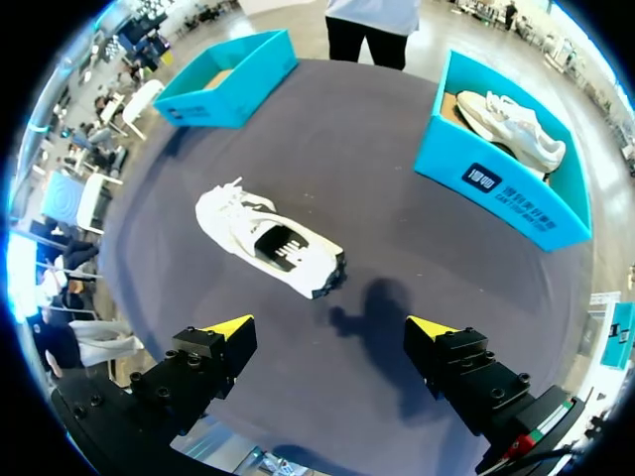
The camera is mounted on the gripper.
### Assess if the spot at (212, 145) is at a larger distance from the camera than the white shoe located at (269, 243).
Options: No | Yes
Yes

